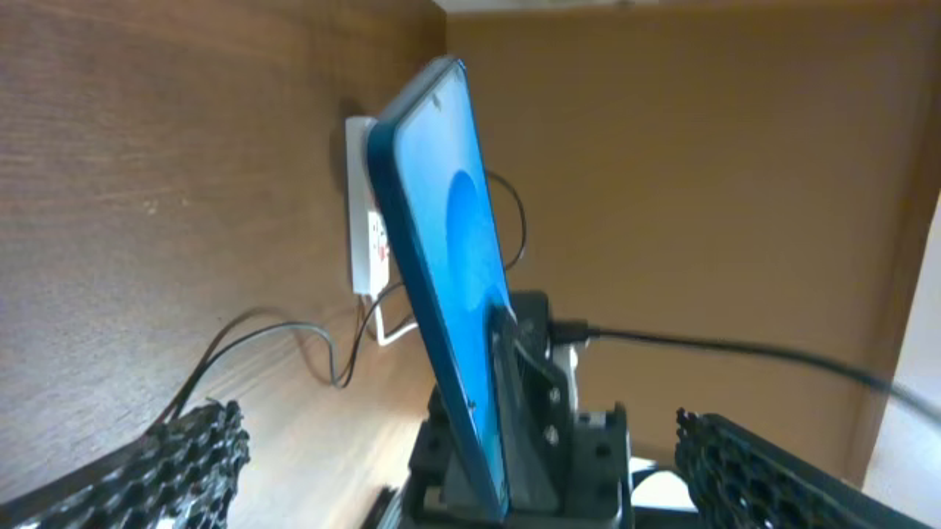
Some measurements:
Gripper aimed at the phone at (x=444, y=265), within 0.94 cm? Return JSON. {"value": false}
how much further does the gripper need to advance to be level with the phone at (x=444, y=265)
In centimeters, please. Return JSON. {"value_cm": 3.8}
